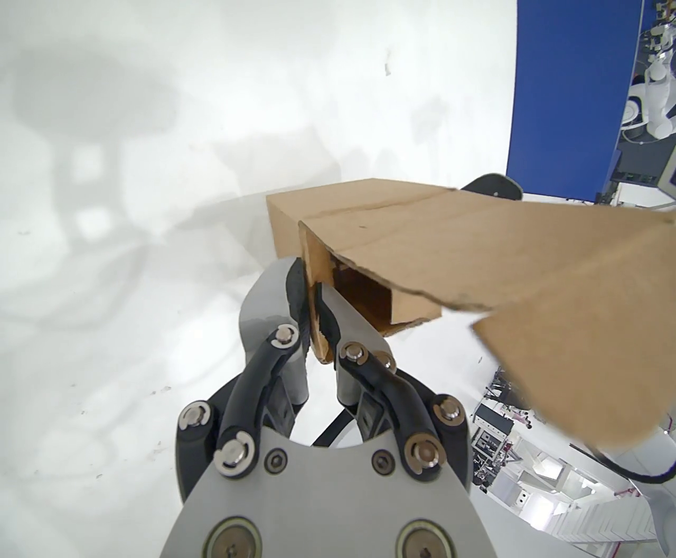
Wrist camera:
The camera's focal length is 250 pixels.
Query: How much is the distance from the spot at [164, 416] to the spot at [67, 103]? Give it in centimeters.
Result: 20.8 centimeters.
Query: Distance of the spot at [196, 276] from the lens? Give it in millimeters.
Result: 172 millimeters.
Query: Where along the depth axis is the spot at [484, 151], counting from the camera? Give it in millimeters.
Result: 375 millimeters.
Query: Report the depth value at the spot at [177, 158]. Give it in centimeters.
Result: 14.2 centimeters.
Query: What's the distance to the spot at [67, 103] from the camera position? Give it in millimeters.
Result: 104 millimeters.
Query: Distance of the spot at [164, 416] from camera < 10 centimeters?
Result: No.
